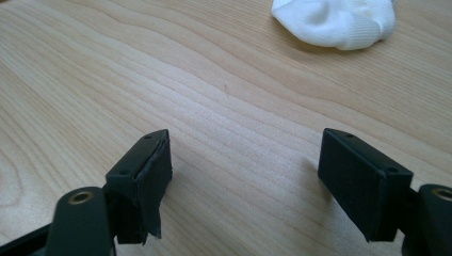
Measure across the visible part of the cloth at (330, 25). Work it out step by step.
Real size ≈ 6.9 cm
Edges: (283, 25), (394, 25)
Size in the image = 394 - 283 = 111 px
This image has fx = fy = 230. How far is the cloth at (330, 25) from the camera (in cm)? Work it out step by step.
Distance from the camera = focal length · real size / size in the image = 230 · 6.9 / 111 = 14.3 cm
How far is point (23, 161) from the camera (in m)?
0.110
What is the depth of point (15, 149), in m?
0.113
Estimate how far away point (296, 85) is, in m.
0.133
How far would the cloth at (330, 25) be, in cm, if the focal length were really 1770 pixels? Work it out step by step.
Distance from the camera = focal length · real size / size in the image = 1770 · 6.9 / 111 = 110.0 cm
